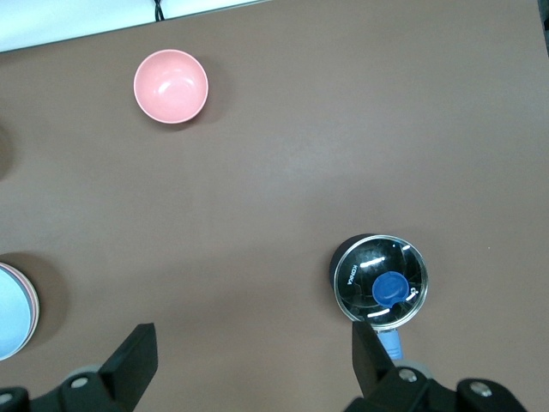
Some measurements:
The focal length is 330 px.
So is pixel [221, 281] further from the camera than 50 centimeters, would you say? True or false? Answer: true
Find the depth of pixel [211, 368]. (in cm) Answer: 68.1 centimeters
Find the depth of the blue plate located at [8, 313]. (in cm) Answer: 63.5 centimeters
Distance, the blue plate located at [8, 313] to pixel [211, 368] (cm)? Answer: 40.7 centimeters
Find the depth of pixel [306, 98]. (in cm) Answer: 66.7 centimeters
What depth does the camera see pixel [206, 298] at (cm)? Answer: 67.5 centimeters
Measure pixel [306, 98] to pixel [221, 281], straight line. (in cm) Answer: 40.9 centimeters
